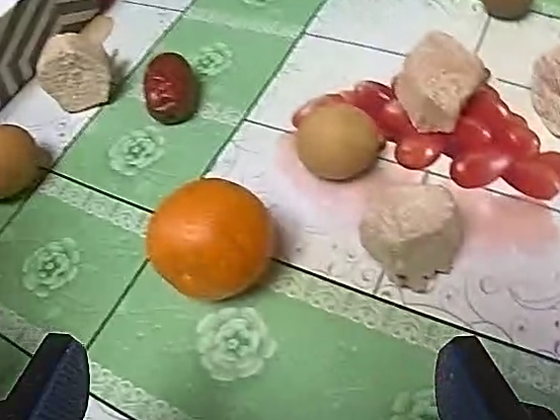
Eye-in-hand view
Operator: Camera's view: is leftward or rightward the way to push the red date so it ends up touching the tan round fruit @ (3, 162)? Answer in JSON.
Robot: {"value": "leftward"}
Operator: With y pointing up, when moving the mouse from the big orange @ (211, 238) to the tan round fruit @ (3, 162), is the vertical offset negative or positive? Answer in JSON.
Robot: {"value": "positive"}
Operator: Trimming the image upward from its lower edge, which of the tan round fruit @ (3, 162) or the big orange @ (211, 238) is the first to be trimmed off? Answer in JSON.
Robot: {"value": "the big orange"}
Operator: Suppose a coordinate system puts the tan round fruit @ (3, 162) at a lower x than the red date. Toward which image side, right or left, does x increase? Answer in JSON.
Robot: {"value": "right"}
